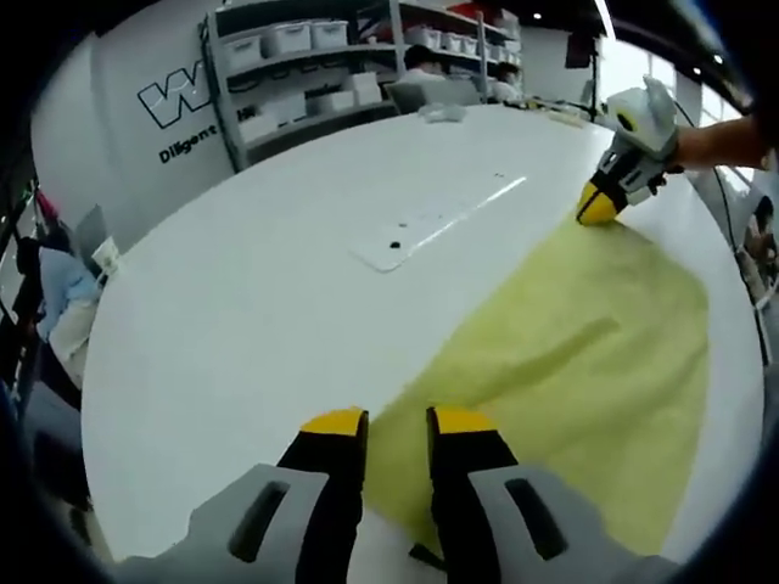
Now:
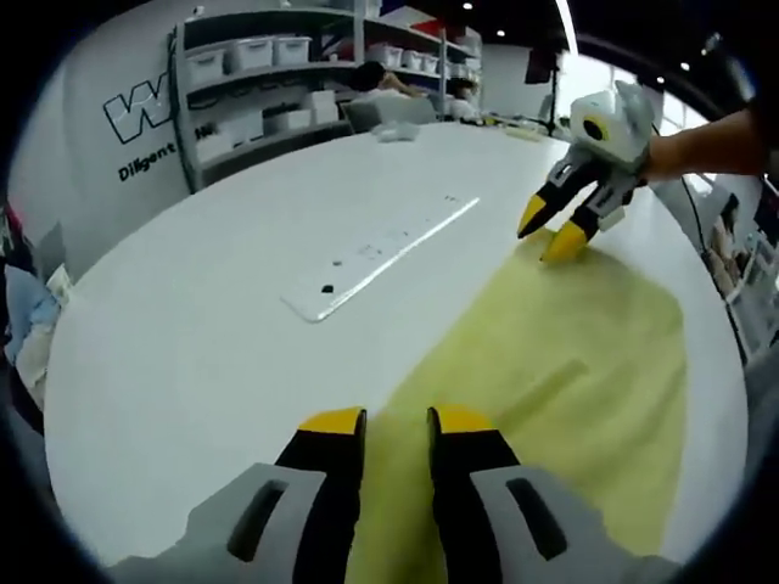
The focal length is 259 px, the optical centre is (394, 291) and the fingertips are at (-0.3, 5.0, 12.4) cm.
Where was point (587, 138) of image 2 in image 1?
[622, 128]
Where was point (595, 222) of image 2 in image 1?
[624, 197]
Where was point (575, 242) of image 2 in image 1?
[605, 211]
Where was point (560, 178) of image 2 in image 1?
[607, 166]
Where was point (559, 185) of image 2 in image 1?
[606, 172]
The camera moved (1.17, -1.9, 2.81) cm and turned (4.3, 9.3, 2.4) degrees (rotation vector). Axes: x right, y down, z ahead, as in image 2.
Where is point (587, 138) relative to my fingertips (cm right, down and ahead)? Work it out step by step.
Match in image 1: (622, 128)
Lens distortion: too large to triangulate
Estimated depth ~ 15.6 cm
Right of the camera ~ 17.8 cm
Down from the camera ~ -14.1 cm
From the fingertips = (right, down, depth) - fingertips = (17.8, -14.1, 15.6) - (-0.3, 5.0, 12.4) = (18.1, -19.1, 3.2) cm
Between the fingers? no
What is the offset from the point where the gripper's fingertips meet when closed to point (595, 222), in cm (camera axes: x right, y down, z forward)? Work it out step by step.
Match in image 1: (624, 197)
Lens distortion: too large to triangulate
Estimated depth ~ 17.2 cm
Right of the camera ~ 17.9 cm
Down from the camera ~ -6.1 cm
From the fingertips = (right, down, depth) - fingertips = (17.9, -6.1, 17.2) - (-0.3, 5.0, 12.4) = (18.2, -11.1, 4.8) cm
Between the fingers? no
